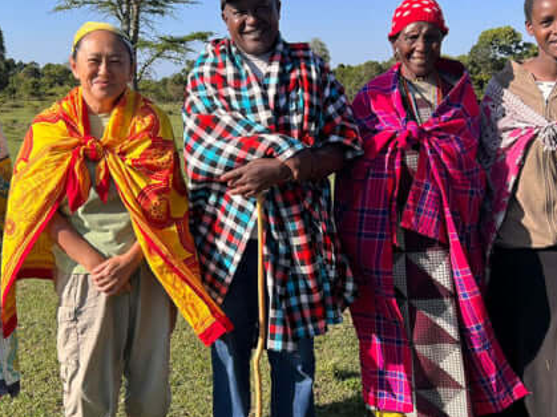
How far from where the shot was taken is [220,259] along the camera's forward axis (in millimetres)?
2660

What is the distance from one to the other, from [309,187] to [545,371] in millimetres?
1424

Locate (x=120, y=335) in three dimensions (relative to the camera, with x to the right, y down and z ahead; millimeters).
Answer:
(-703, 563, 2676)

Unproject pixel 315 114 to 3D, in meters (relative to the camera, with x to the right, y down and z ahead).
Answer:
(0.16, -0.41, 2.64)

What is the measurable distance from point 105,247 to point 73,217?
0.20 metres

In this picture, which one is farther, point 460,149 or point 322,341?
point 322,341

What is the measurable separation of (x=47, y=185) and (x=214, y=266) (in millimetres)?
779

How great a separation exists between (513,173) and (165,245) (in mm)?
1629

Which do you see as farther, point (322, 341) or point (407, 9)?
point (322, 341)

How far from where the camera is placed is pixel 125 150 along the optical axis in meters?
2.52

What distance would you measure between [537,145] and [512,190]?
0.23m

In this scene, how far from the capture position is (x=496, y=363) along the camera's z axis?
2890mm

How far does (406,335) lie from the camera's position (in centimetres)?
288

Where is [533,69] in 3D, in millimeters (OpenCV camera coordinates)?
(1229, -670, 2951)

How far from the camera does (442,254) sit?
2.84 meters

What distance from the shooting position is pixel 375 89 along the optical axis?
2933 mm

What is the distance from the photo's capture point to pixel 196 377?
13.4ft

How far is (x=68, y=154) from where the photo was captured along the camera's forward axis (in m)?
2.46

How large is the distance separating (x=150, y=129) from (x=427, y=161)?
1248mm

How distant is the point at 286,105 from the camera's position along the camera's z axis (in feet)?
8.62
